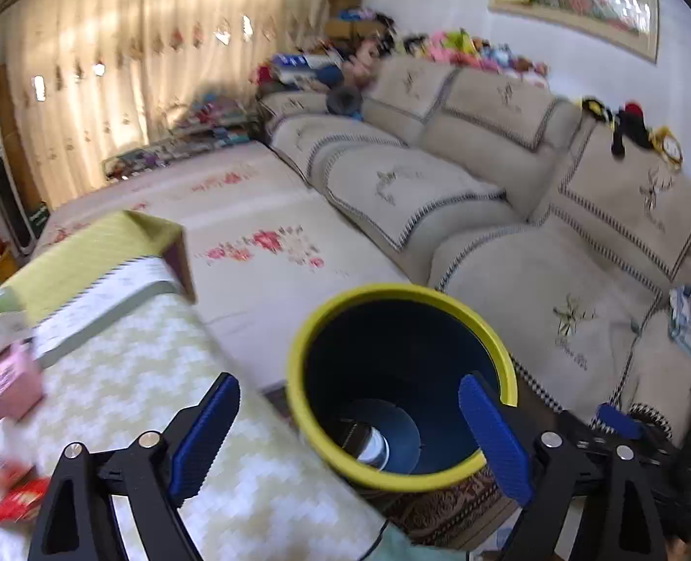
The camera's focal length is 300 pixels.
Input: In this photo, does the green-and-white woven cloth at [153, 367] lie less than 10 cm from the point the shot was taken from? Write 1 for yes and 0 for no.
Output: 0
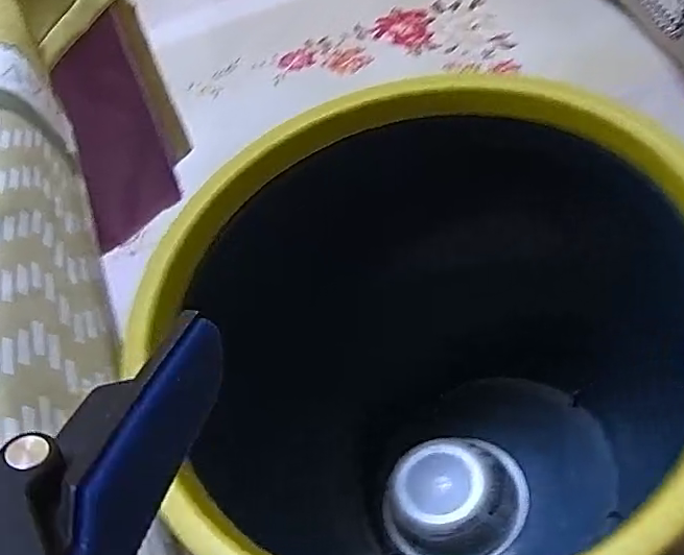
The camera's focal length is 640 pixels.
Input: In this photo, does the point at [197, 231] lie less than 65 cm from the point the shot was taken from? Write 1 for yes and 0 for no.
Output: 1
